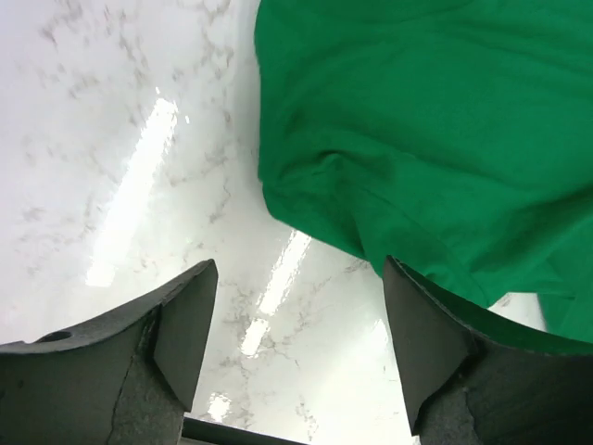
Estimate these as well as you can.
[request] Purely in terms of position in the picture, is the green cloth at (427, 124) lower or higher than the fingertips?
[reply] higher
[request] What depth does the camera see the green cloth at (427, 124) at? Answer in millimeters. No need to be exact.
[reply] ~230 millimetres
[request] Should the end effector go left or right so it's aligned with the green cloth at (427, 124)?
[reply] right
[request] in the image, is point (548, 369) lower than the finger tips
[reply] yes
